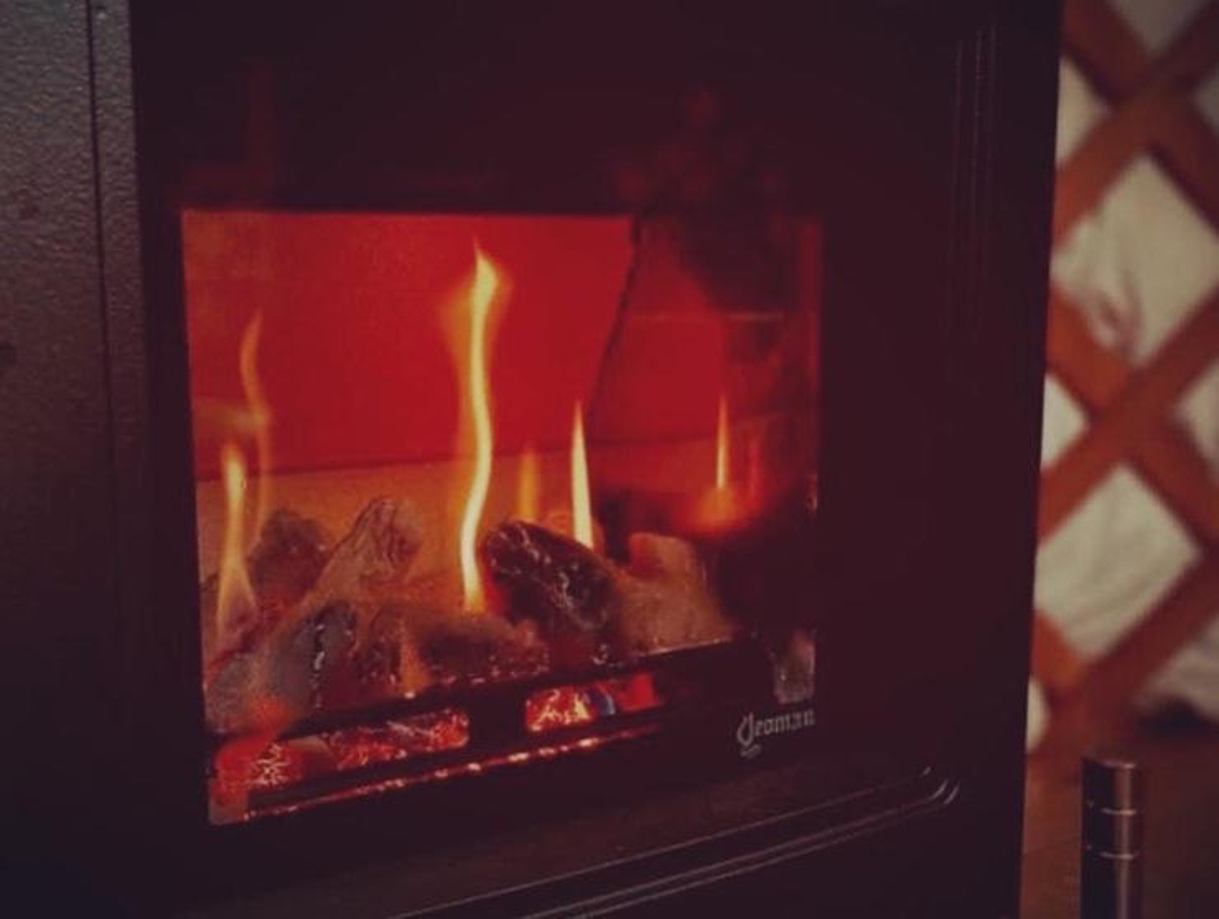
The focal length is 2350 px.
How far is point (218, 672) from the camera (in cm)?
106.4
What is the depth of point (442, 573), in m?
1.155
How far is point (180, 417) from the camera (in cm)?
100.6
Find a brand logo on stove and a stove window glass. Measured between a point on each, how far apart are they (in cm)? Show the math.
Brand logo on stove: at (770, 728), depth ≈ 121.4 cm
Stove window glass: at (493, 485), depth ≈ 116.5 cm
Difference in the image plane ≈ 18.9 cm
Depth difference = 121.4 - 116.5 = 4.9 cm
Straight-line distance = sqrt(difference in the image plane^2 + depth difference^2) = sqrt(18.9^2 + 4.9^2) = 19.5 cm
